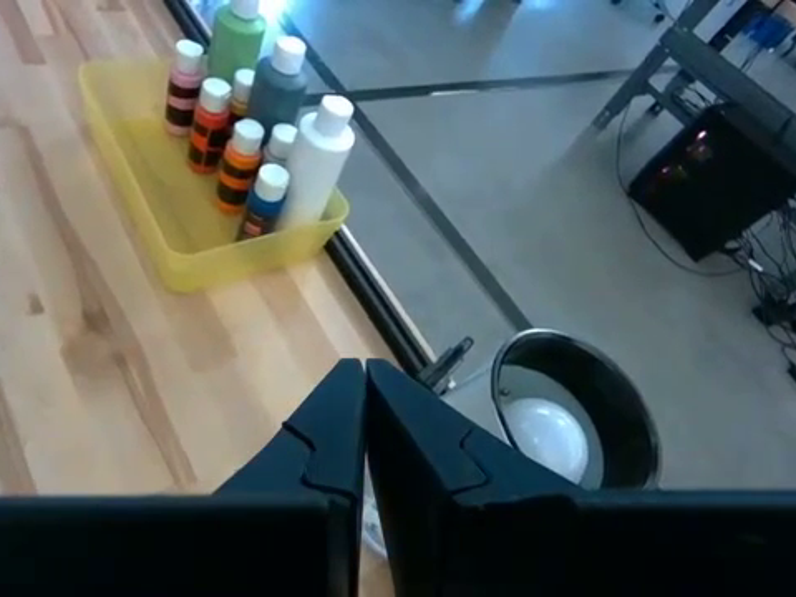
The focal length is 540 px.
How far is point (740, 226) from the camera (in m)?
2.18
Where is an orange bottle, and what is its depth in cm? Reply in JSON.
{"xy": [211, 130], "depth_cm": 53.3}
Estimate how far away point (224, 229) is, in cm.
54.6
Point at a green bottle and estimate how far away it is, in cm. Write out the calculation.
Pixel: (224, 57)
Opposite edges: (213, 35), (260, 44)
Size in the image = sqrt((260 - 213)^2 + (44 - 35)^2) = 48 px
Real size: about 4.7 cm
Depth = focal length * real size / size in the image = 540 * 4.7 / 48 = 52.9 cm
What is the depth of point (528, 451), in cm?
28.7
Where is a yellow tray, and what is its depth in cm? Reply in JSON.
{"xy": [188, 231], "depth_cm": 53.0}
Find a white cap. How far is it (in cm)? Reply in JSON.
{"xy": [287, 55], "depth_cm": 47.1}
